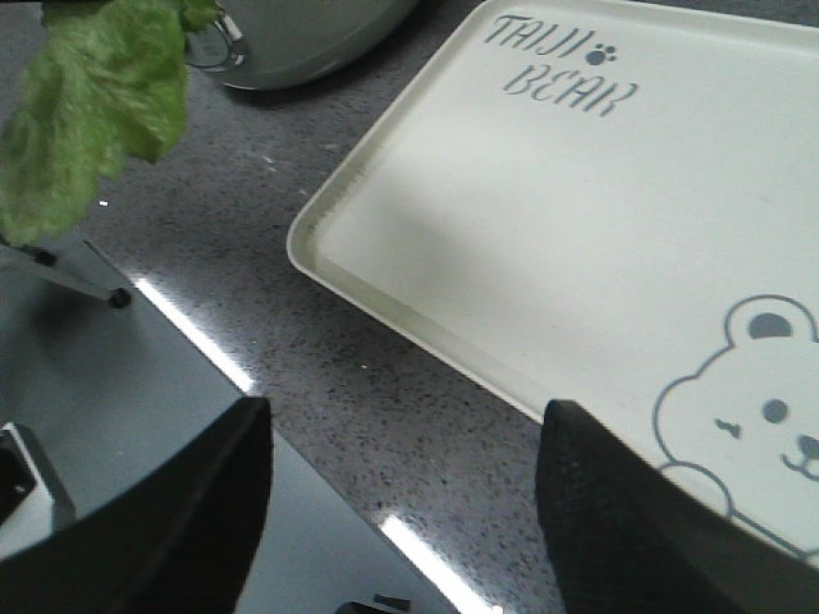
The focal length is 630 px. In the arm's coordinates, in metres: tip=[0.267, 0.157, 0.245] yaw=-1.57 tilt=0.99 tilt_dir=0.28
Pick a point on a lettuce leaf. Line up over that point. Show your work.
Lettuce leaf: at (104, 86)
Spot straight below the gripper: (566, 579)
Error right in the picture ≈ -0.107 m
Error up in the picture ≈ 0.131 m
Picture right, in the arm's axes = (cos(yaw), sin(yaw)) = (cos(-1.57), sin(-1.57)) = (0.001, -1.000)
Picture up, in the arm's axes = (-sin(yaw), cos(yaw)) = (1.000, 0.001)
Move = error right × picture right + error up × picture up = -0.107 × (0.001, -1.000) + 0.131 × (1.000, 0.001) = (0.131, 0.107) m
New position = tip + move = (0.267, 0.157) + (0.131, 0.107) = (0.398, 0.264) m
Distance to move = √(0.131² + 0.107²) = 0.169 m
Lined up before moving (within 0.02 m)? 0.169 ≥ 0.02, so no
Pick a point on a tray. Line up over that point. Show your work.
Tray: at (579, 210)
Spot straight below the gripper: (566, 579)
Error right in the picture ≈ 0.029 m
Error up in the picture ≈ 0.189 m
Picture right, in the arm's axes = (cos(yaw), sin(yaw)) = (cos(-1.57), sin(-1.57)) = (0.001, -1.000)
Picture up, in the arm's axes = (-sin(yaw), cos(yaw)) = (1.000, 0.001)
Move = error right × picture right + error up × picture up = 0.029 × (0.001, -1.000) + 0.189 × (1.000, 0.001) = (0.189, -0.029) m
New position = tip + move = (0.267, 0.157) + (0.189, -0.029) = (0.456, 0.128) m
Distance to move = √(0.189² + (-0.029)²) = 0.191 m
Lined up before moving (within 0.02 m)? 0.191 ≥ 0.02, so no
